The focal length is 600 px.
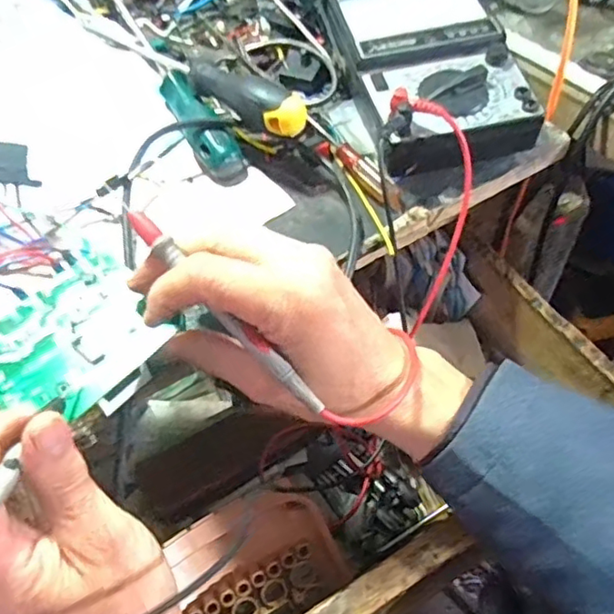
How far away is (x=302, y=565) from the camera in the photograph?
38.4cm

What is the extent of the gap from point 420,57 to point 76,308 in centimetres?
28.8

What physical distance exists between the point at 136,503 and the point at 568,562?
1.000ft

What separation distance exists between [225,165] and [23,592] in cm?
28.2

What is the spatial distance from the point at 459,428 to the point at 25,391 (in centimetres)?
21.5

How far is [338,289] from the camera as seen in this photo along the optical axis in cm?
28.5

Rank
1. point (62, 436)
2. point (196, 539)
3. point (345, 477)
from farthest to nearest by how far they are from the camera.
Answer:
point (345, 477) > point (196, 539) > point (62, 436)

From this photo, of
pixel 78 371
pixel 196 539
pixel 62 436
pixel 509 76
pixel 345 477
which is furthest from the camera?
pixel 345 477

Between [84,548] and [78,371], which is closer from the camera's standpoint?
[84,548]

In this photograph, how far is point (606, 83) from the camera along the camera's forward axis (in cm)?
44.4

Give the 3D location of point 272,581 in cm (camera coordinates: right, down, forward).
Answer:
(-2.2, 17.8, 38.0)

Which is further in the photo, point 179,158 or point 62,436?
point 179,158

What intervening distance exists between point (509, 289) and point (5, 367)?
1.146ft

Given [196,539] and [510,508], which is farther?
[196,539]

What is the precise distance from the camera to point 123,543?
0.26 m

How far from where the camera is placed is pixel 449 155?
0.39 m

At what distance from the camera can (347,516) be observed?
0.44 meters

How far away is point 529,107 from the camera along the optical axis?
1.296 feet

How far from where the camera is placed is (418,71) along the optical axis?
424 mm

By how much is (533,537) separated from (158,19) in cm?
48.8

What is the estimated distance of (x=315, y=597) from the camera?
37.9cm

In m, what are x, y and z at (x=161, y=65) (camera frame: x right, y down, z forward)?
(-0.109, -0.180, 0.457)

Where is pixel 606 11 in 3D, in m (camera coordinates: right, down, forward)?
(0.252, -0.248, 0.509)
